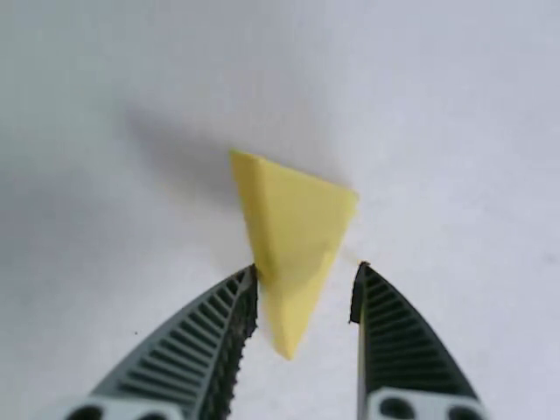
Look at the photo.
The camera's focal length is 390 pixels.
Checking point [483, 327] against point [206, 122], the one with less depth is point [206, 122].
Between point [66, 353] and point [365, 292], the one closer to the camera is point [365, 292].
The distance separating point [477, 284] and point [365, 292] is roughly 7.5cm.
The estimated depth of point [408, 239] from the camera is 15.5cm.
The image puts point [441, 183] at a depth of 15.3cm.
Along the camera's viewing axis, point [477, 284] is 16.3cm out.
A straight line from point [206, 122] to point [441, 183] would be 9.2cm long.
